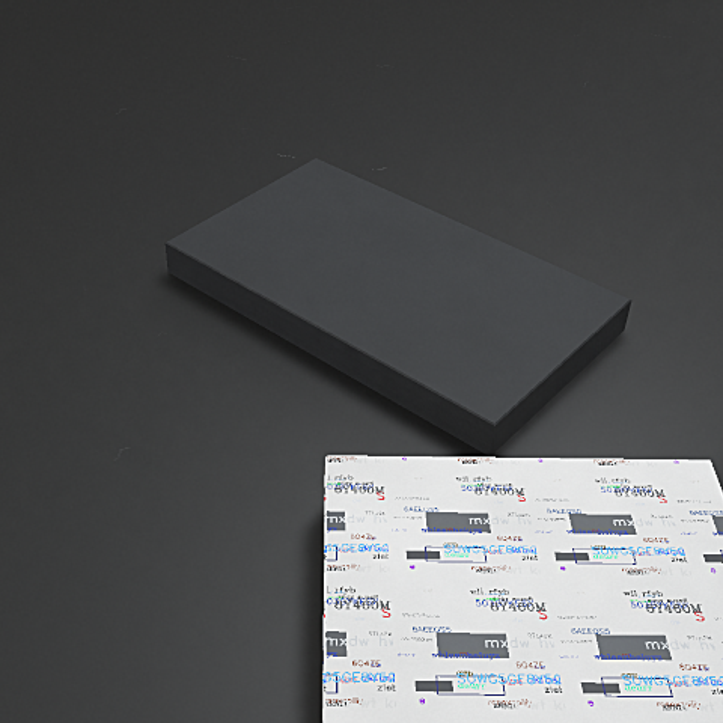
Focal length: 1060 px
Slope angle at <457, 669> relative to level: 0°
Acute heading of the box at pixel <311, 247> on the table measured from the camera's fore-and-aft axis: 52°
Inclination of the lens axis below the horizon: 40°
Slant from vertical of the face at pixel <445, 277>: 90°
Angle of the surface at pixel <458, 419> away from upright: 0°
